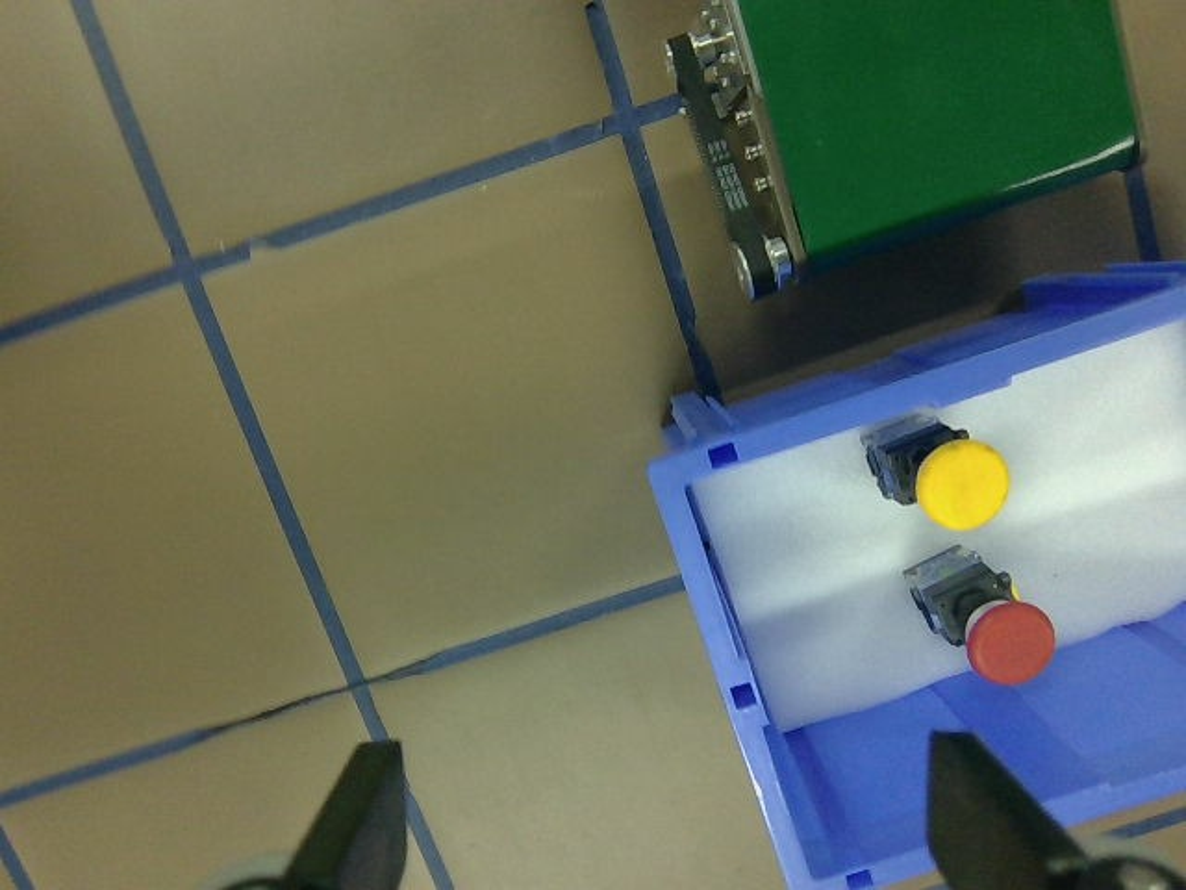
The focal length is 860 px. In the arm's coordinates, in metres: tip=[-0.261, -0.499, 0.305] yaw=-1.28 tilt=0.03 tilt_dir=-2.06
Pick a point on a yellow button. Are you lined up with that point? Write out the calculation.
Yellow button: at (960, 483)
Going straight down, the gripper lands at: (606, 474)
Error right in the image ~ 0.144 m
Error up in the image ~ 0.011 m
Image right, in the arm's axes = (cos(yaw), sin(yaw)) = (cos(-1.28), sin(-1.28)) = (0.287, -0.958)
Image up, in the arm's axes = (-sin(yaw), cos(yaw)) = (0.958, 0.287)
Move = error right * image right + error up * image up = 0.144 * (0.287, -0.958) + 0.011 * (0.958, 0.287) = (0.052, -0.135) m
Goal = tip + move = (-0.261, -0.499) + (0.052, -0.135) = (-0.209, -0.634) m
Distance to move = sqrt(0.052**2 + (-0.135)**2) = 0.145 m
Lined up (within 0.02 m)? 0.145 >= 0.02, so no
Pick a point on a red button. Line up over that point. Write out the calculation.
Red button: at (1010, 640)
Going straight down, the gripper lands at: (606, 474)
Error right in the image ~ 0.174 m
Error up in the image ~ -0.063 m
Image right, in the arm's axes = (cos(yaw), sin(yaw)) = (cos(-1.28), sin(-1.28)) = (0.287, -0.958)
Image up, in the arm's axes = (-sin(yaw), cos(yaw)) = (0.958, 0.287)
Move = error right * image right + error up * image up = 0.174 * (0.287, -0.958) + (-0.063) * (0.958, 0.287) = (-0.010, -0.185) m
Goal = tip + move = (-0.261, -0.499) + (-0.010, -0.185) = (-0.271, -0.684) m
Distance to move = sqrt((-0.010)**2 + (-0.185)**2) = 0.185 m
Lined up to begin with (within 0.02 m)? 0.185 >= 0.02, so no
